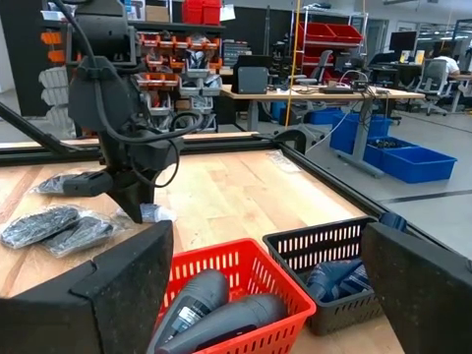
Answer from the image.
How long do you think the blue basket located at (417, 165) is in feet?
2.0
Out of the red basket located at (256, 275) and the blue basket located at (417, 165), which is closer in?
red basket
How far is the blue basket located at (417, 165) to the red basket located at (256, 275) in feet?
9.6
